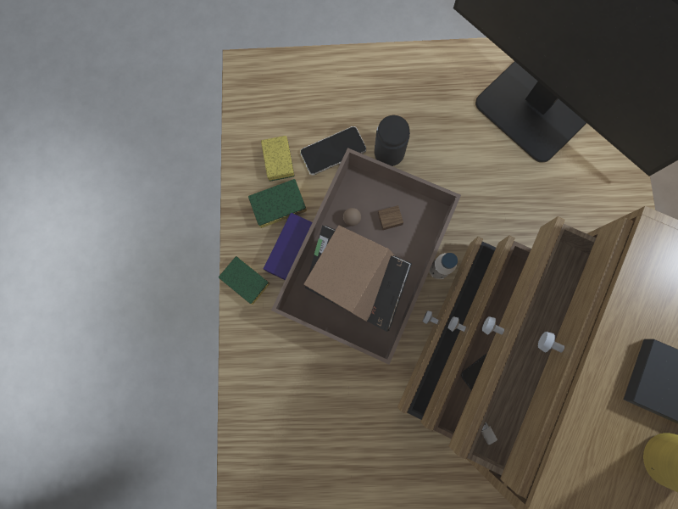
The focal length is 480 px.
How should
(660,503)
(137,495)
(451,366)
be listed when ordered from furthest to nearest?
(137,495) > (451,366) > (660,503)

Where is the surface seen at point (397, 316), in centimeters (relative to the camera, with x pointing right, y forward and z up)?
(12.5, 104.0, -13.4)

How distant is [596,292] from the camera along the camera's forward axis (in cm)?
62.5

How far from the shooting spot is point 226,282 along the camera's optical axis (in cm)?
104.3

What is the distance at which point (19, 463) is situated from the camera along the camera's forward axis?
1.717 meters

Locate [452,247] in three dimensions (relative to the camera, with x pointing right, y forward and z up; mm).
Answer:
(252, 1068, 16)

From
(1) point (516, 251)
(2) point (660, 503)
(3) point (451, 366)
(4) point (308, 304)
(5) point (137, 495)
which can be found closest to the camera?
(2) point (660, 503)

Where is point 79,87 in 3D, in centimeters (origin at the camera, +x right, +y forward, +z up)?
(-106.2, 197.8, 68.1)

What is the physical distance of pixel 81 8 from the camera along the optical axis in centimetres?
204.5

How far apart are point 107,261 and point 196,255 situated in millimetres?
341

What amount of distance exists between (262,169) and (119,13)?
143.8cm

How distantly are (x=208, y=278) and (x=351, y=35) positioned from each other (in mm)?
1142

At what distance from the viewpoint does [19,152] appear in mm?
1934

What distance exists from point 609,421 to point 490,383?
15.5cm

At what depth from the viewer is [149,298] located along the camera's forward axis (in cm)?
181.2

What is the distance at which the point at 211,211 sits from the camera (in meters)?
1.866

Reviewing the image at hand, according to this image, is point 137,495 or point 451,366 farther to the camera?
point 137,495

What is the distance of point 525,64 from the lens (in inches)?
39.86

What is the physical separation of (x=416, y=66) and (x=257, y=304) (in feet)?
2.195

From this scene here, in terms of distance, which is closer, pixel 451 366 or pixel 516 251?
pixel 451 366

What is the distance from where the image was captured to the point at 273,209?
1.066m

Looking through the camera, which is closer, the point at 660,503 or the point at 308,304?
the point at 660,503

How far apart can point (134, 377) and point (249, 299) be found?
97.8cm
